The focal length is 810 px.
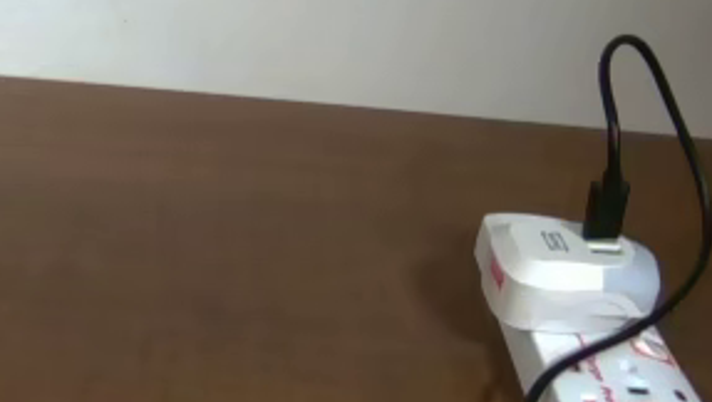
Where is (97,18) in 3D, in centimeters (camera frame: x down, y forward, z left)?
(-13.6, 57.4, 19.2)

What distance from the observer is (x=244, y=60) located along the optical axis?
604 millimetres

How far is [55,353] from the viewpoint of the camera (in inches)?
13.42

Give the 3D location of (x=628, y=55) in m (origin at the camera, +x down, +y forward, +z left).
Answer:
(-0.107, 0.637, -0.194)

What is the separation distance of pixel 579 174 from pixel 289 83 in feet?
0.704

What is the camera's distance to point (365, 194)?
0.513 metres

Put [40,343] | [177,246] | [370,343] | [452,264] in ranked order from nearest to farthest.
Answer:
[40,343], [370,343], [177,246], [452,264]

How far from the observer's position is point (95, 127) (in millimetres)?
534

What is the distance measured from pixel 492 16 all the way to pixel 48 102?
32.8 centimetres

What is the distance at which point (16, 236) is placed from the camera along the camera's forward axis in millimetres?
411

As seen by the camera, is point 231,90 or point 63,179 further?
point 231,90

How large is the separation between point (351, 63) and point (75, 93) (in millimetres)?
208

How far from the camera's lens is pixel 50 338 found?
34.8 cm

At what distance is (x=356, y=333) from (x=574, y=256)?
0.338 feet

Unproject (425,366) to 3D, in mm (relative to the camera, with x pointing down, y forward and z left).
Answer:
(75, 383, -30)

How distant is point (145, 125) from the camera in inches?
21.63

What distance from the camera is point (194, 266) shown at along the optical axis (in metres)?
0.416

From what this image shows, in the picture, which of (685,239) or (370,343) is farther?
(685,239)

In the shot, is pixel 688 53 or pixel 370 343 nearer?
pixel 370 343

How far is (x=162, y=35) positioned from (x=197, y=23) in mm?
28

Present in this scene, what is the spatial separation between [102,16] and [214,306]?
0.943ft

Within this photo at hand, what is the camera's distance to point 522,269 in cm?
36.5

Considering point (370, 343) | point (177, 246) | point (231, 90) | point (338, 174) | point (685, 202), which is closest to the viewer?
point (370, 343)
